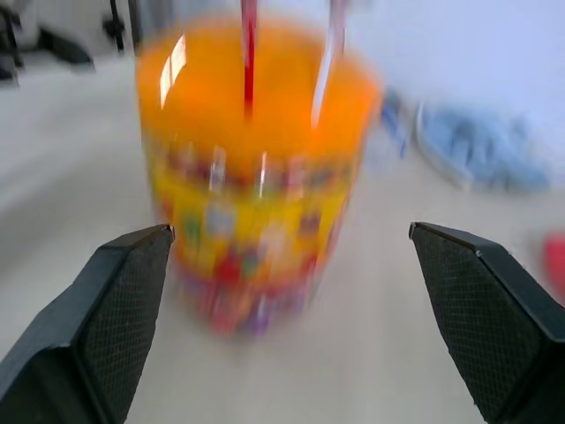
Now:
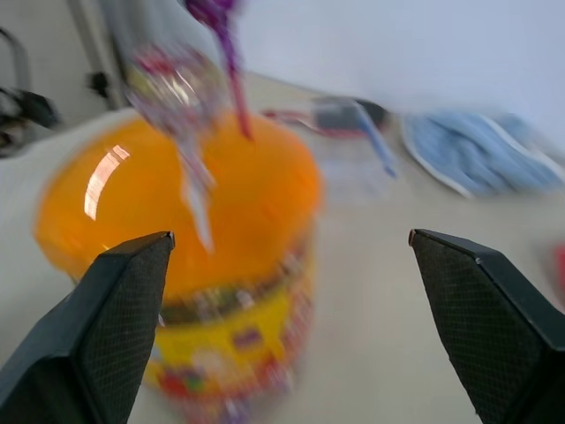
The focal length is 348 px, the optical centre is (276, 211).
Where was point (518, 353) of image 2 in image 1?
on the gripper
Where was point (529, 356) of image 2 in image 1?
on the gripper
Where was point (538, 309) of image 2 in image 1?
on the gripper
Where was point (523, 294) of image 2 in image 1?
on the gripper
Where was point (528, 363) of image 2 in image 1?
on the gripper
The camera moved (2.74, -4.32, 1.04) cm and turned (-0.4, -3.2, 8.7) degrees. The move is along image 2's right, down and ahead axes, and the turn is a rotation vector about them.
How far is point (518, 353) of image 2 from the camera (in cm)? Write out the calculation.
In image 1: it moves with the camera, so can't triangulate
Depth by eye ≈ 6.0 cm
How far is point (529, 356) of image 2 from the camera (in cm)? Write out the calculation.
In image 1: it moves with the camera, so can't triangulate
Depth by eye ≈ 5.8 cm
